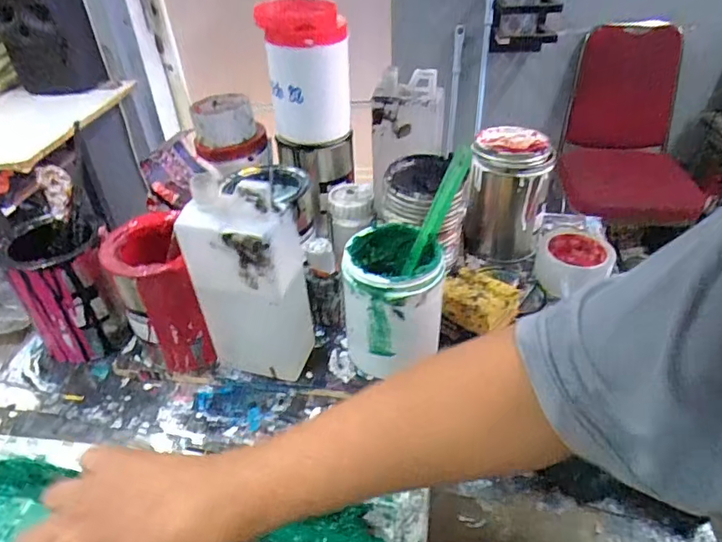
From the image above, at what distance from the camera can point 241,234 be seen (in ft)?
1.40

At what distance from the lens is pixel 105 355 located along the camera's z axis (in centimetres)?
60.2

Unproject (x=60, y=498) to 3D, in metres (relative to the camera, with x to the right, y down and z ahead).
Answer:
(-0.196, 0.149, 0.326)

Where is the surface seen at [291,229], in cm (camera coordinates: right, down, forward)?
(-6.3, -3.8, 45.4)

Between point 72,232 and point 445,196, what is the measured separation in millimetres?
438

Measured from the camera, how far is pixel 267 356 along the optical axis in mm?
526

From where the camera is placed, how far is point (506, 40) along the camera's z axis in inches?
66.75

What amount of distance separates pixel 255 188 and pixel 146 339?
22.9 cm

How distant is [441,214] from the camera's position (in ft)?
1.55

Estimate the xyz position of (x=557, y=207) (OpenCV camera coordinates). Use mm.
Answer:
(673, -216, 1697)

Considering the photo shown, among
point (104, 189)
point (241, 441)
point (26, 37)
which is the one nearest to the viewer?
point (241, 441)

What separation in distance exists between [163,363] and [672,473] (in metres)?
0.49

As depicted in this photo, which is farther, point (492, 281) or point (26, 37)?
point (26, 37)

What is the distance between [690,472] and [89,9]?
6.610 feet

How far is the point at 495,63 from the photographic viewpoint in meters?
1.89

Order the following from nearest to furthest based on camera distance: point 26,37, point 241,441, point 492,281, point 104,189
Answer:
1. point 241,441
2. point 492,281
3. point 26,37
4. point 104,189

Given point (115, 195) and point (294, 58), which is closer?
point (294, 58)

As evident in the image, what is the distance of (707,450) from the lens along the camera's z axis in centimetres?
24.1

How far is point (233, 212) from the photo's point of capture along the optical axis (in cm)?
43.9

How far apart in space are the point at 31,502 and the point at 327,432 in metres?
0.33

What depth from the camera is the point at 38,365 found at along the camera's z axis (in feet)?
1.94

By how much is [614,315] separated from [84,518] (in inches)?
12.98

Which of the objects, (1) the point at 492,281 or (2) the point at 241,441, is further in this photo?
(1) the point at 492,281
